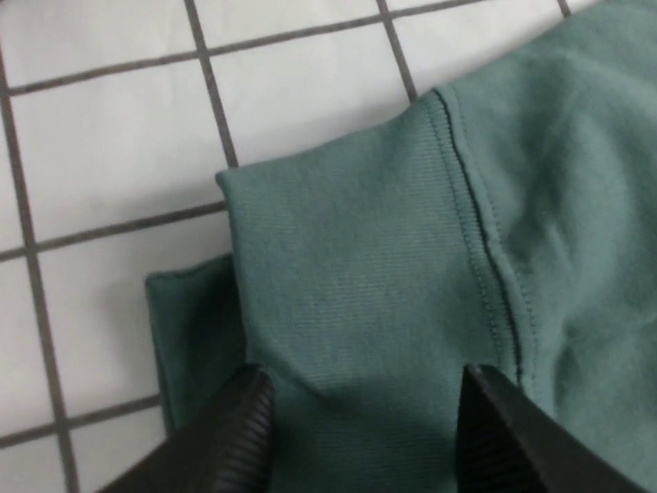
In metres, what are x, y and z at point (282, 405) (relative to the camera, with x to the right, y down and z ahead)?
(-0.010, 0.034, 0.132)

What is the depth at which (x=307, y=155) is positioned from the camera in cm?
15.5

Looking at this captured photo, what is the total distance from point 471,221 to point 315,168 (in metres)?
0.04

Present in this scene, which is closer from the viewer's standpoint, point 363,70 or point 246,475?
point 246,475

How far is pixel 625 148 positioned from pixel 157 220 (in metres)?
0.12

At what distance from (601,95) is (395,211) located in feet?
0.21

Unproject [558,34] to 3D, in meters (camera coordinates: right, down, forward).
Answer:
(0.061, -0.056, 0.164)

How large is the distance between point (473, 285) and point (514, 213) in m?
0.02

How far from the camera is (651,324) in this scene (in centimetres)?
14.9

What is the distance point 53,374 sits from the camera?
5.34 inches

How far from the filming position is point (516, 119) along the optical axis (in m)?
0.16

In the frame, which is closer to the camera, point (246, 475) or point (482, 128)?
point (246, 475)

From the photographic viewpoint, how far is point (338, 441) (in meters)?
0.13

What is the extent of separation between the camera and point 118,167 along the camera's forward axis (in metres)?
0.15

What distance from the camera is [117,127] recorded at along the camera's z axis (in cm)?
15.2

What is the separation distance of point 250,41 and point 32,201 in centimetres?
6.6

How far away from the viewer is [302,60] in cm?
16.2

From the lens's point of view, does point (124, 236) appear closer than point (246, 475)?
No

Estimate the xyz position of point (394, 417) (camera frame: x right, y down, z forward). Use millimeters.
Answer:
(14, 38, 135)

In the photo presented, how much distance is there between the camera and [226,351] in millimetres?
136

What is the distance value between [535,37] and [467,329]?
0.271 feet
